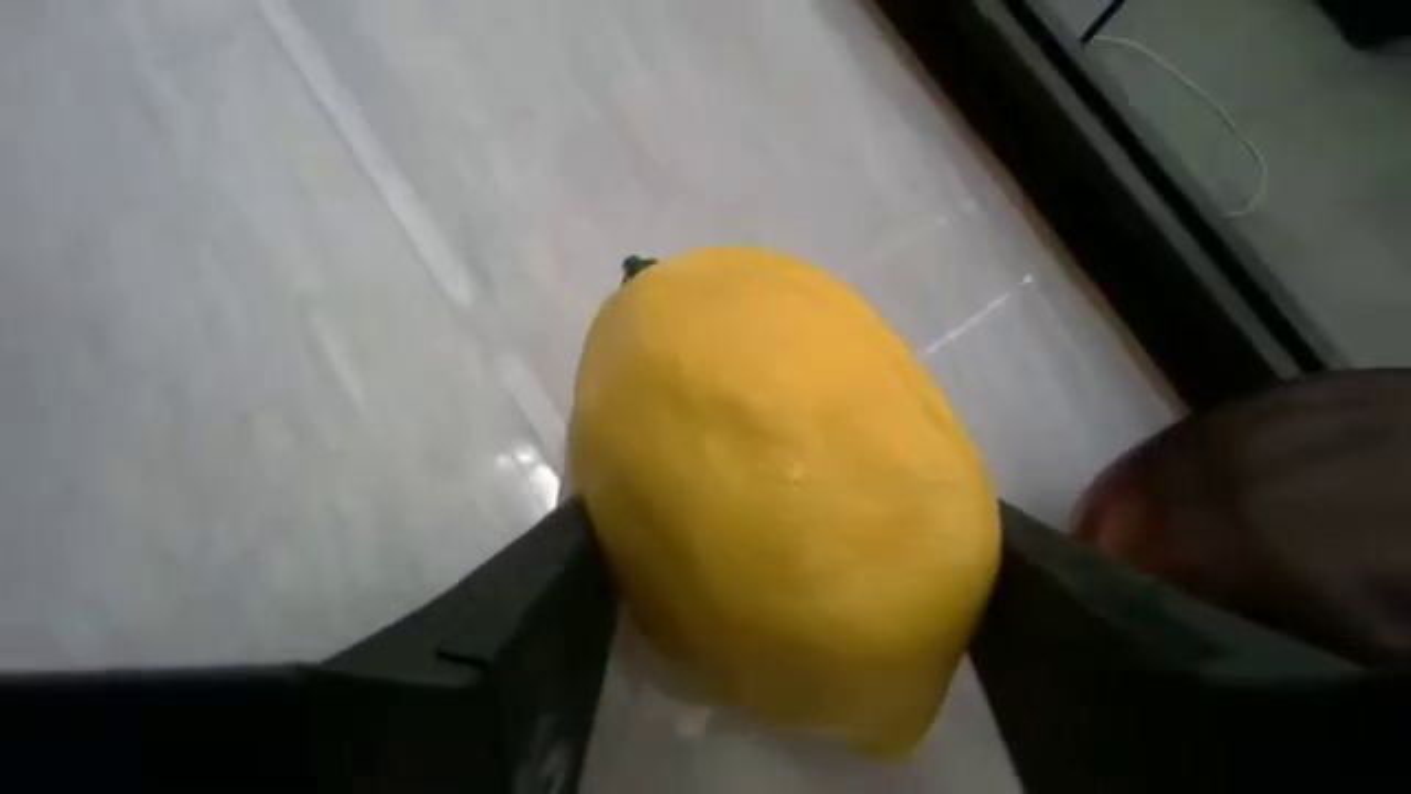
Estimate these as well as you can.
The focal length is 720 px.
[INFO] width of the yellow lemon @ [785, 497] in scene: 5.6 cm
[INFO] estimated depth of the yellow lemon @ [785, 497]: 7.9 cm
